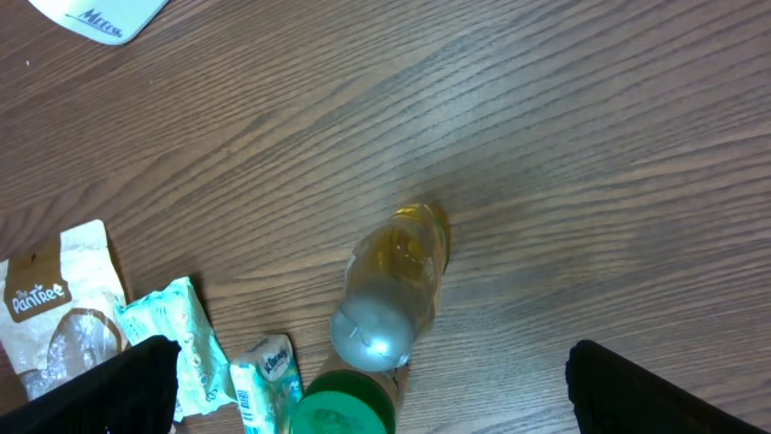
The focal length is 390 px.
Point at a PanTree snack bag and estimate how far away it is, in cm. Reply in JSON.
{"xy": [60, 282], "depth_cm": 34.9}
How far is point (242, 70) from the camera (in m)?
0.309
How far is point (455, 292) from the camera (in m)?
0.297
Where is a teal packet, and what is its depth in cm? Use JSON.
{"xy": [263, 369], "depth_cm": 29.0}
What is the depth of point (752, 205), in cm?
24.9
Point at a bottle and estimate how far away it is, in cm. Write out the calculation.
Location: (349, 404)
Opposite edges: (306, 391), (399, 409)
Apparent size = √((399 - 306)² + (409 - 391)²) = 95 px
Physical size ≈ 6.1 cm
Depth = focal length · physical size / apparent size = 390 · 6.1 / 95 = 25.0 cm
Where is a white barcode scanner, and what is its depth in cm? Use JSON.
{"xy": [109, 19], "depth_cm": 29.7}
